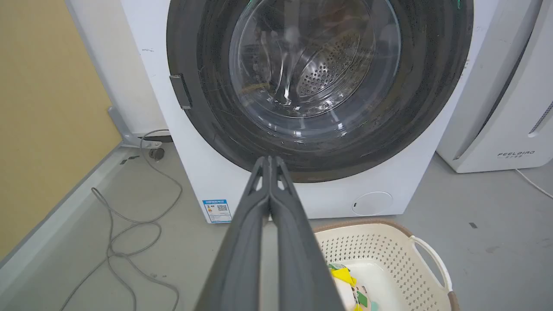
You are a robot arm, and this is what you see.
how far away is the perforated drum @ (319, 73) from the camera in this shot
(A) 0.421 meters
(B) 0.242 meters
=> A
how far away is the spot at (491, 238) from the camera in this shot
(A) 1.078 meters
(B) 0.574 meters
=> B
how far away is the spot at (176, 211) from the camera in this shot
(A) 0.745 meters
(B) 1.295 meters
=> A
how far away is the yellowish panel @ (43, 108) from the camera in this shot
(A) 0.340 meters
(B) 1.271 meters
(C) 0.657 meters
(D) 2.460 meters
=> C
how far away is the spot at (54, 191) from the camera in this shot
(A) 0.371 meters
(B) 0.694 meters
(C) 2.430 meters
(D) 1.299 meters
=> B
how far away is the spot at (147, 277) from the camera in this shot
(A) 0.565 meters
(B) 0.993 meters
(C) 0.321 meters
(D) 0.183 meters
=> A
